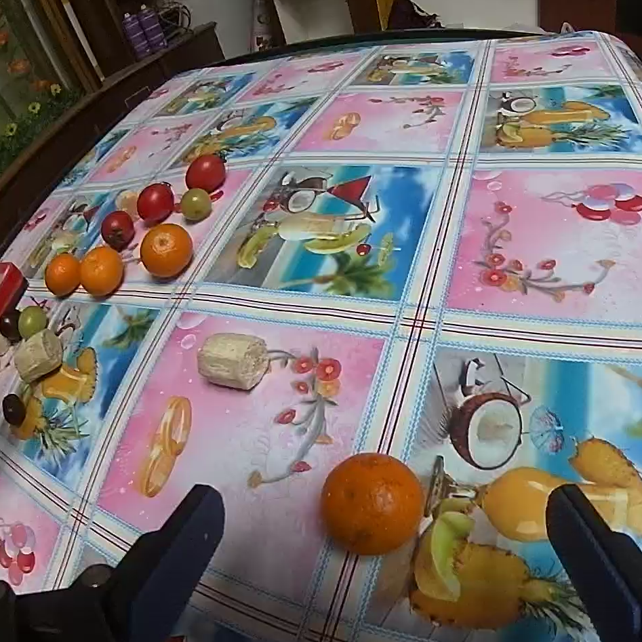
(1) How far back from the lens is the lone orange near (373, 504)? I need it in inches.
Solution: ~4.9 in
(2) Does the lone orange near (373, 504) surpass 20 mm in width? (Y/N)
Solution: Y
